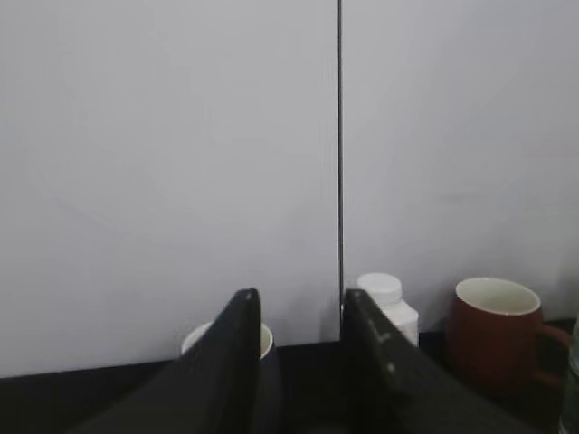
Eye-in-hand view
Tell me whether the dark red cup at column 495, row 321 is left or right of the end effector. right
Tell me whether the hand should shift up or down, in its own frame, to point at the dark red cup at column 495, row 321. down
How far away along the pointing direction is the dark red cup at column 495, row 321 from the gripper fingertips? approx. 25.7 centimetres
